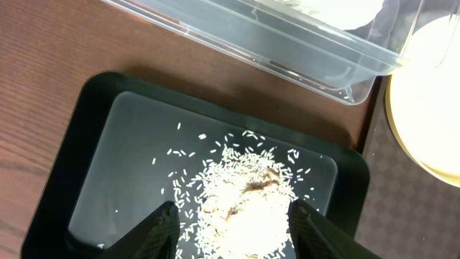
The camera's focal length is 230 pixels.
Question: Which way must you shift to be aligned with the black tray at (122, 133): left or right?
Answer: left

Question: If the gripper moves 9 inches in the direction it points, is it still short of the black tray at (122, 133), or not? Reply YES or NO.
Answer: NO

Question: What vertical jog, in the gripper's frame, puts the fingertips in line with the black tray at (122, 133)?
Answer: 1.4 inches down

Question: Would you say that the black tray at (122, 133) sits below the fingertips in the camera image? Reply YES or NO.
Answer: NO

